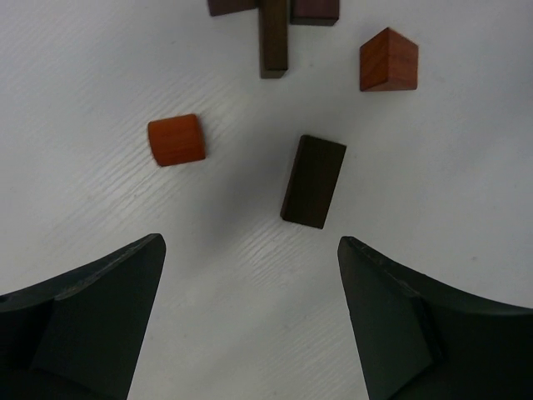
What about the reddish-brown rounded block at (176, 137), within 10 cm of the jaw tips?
Yes
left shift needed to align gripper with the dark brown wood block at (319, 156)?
No
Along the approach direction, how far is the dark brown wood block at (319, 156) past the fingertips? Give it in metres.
0.075 m
